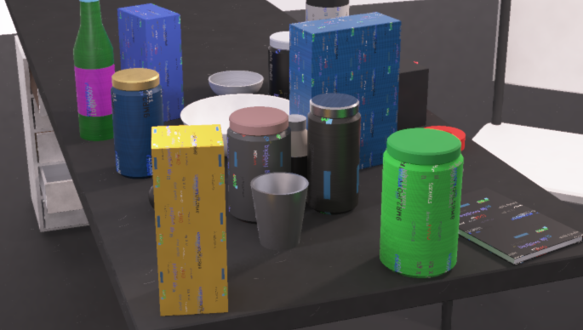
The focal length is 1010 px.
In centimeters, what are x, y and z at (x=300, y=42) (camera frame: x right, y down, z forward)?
(1.2, -16.5, 135.9)

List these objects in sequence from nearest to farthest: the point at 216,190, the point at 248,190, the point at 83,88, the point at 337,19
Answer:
the point at 216,190, the point at 248,190, the point at 337,19, the point at 83,88

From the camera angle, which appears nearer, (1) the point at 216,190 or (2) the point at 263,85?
(1) the point at 216,190

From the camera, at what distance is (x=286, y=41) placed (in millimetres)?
1607

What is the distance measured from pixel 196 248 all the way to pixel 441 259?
284 millimetres

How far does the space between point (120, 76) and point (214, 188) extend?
418 millimetres

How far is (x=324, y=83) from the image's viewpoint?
4.471ft

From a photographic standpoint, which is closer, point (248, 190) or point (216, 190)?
point (216, 190)

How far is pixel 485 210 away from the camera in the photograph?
129.0 cm

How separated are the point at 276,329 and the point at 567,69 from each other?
184.2 cm

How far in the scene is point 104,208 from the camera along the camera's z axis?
1316 millimetres

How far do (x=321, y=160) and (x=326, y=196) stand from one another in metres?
0.05

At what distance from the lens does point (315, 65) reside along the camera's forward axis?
1.34m

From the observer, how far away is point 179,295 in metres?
1.06

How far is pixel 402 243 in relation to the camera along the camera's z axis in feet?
3.70

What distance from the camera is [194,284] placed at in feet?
3.46

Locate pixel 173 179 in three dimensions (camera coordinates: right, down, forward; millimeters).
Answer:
(-118, 15, 1006)

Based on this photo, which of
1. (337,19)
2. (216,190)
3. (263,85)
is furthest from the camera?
(263,85)

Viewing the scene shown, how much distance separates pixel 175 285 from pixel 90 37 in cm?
57.3

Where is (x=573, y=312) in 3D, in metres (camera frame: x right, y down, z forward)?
(0.776, 0.407, 2.784)

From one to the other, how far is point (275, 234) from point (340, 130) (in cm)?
15.8

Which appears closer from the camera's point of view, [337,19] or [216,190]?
[216,190]

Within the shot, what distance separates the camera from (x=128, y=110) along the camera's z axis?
1.36 m
